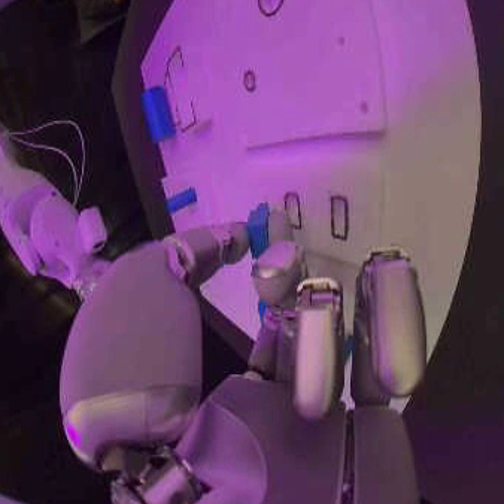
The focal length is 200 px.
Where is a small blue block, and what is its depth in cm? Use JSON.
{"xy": [154, 103], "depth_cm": 22.0}
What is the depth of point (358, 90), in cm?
7.8
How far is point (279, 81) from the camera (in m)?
0.109
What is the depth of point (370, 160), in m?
0.093
